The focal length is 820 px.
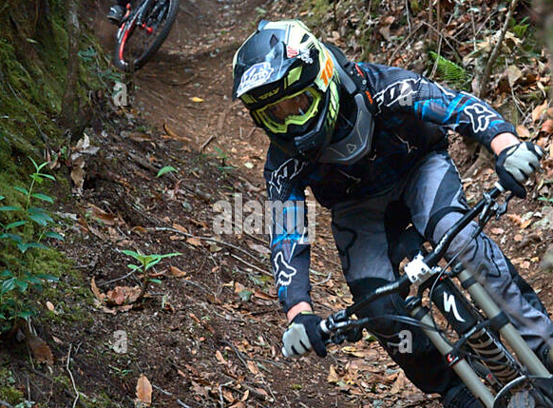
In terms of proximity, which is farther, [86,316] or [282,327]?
[282,327]

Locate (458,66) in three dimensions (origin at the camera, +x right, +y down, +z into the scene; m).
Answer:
(1.89, -1.42, 8.71)

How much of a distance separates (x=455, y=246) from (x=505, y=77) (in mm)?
4704

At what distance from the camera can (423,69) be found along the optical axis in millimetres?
9220

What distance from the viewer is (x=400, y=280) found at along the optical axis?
12.1ft

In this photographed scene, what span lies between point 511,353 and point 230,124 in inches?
276

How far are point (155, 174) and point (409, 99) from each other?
3.70 m

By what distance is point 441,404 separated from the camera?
5.60 meters

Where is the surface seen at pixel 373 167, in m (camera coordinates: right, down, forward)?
(0.55, -0.20, 4.69)

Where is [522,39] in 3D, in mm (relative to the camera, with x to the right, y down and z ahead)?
(2455, -1633, 8414)

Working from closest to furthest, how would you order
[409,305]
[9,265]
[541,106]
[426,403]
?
[409,305] → [9,265] → [426,403] → [541,106]

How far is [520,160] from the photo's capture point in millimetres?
3697

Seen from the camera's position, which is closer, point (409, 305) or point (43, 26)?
point (409, 305)

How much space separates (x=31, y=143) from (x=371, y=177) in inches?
110

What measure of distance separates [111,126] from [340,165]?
4.05 metres

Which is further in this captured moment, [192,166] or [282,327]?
[192,166]

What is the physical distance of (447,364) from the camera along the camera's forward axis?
4.67 metres

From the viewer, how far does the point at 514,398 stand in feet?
11.3

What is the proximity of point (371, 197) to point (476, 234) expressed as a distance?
0.85m

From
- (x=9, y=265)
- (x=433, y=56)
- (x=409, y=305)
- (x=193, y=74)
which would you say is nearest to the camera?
(x=409, y=305)

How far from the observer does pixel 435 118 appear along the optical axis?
4.38 metres

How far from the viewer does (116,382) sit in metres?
4.59

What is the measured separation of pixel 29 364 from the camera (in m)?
4.20
